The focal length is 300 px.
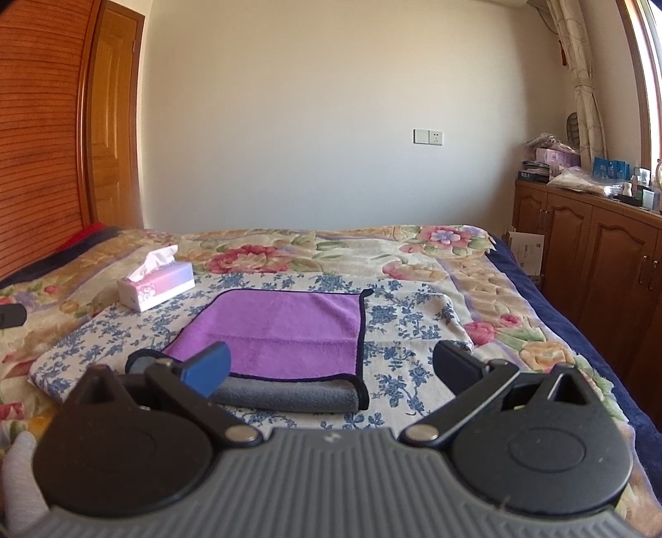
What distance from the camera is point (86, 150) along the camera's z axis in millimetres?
730

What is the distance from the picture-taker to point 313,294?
520 mm

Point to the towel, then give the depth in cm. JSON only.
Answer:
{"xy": [286, 331], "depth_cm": 40.6}

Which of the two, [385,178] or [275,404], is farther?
[385,178]

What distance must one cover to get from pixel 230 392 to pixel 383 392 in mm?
154

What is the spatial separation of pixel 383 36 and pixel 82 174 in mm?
1534

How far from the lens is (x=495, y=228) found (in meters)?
1.550

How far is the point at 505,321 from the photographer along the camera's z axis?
1.518 ft

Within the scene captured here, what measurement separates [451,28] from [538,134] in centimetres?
77.1

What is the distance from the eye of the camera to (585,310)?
85.5 centimetres

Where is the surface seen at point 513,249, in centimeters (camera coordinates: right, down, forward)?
(88.3, -10.7, 131.6)

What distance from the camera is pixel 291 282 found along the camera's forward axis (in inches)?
23.14

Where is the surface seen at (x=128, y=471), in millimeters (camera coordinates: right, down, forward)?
(-37, 36, 37)

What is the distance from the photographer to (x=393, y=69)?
1325 millimetres

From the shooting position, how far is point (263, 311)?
0.467 m

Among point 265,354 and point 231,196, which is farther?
point 231,196

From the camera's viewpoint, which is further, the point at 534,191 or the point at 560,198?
the point at 534,191

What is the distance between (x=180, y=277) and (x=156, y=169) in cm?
150.3
